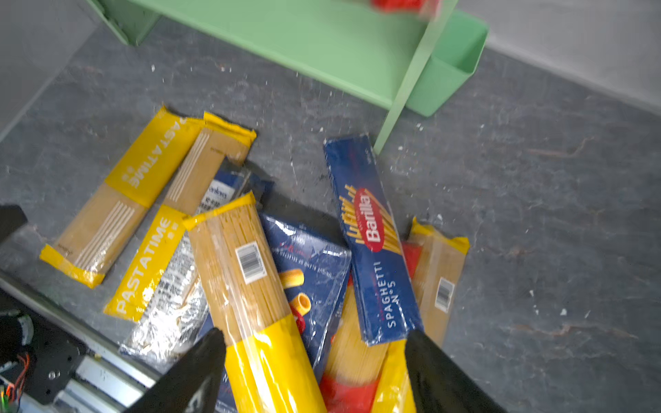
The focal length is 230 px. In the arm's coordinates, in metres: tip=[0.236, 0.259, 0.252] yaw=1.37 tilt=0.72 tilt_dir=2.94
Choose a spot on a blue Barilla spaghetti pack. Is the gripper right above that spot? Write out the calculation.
Blue Barilla spaghetti pack: pixel (389, 313)
Where the gripper would land: (319, 296)
Offset right in the picture ~ 0.080 m
Offset up in the picture ~ -0.016 m
Picture right, in the arm's axes = (cos(yaw), sin(yaw)) = (cos(1.37), sin(1.37)) = (0.199, 0.980)
Picture up, in the arm's axes = (-sin(yaw), cos(yaw)) = (-0.980, 0.199)
Move = offset right * picture right + offset up * picture up = 0.080 * (0.199, 0.980) + (-0.016) * (-0.980, 0.199) = (0.032, 0.075) m
Target = tip + move = (0.236, 0.259) + (0.032, 0.075) = (0.268, 0.334) m
Distance to move = sqrt(0.032**2 + 0.075**2) = 0.082 m
Lined up (within 0.02 m)? 0.082 >= 0.02, so no
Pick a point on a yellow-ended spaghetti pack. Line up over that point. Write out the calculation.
Yellow-ended spaghetti pack: pixel (86, 250)
Where the gripper would land: (319, 296)
Offset right in the picture ~ -0.325 m
Offset up in the picture ~ 0.049 m
Picture right, in the arm's axes = (cos(yaw), sin(yaw)) = (cos(1.37), sin(1.37)) = (0.199, 0.980)
Picture up, in the arm's axes = (-sin(yaw), cos(yaw)) = (-0.980, 0.199)
Move = offset right * picture right + offset up * picture up = -0.325 * (0.199, 0.980) + 0.049 * (-0.980, 0.199) = (-0.113, -0.309) m
Target = tip + move = (0.236, 0.259) + (-0.113, -0.309) = (0.123, -0.050) m
Distance to move = sqrt((-0.113)**2 + (-0.309)**2) = 0.329 m
Lined up to begin with (within 0.02 m)? 0.329 >= 0.02, so no
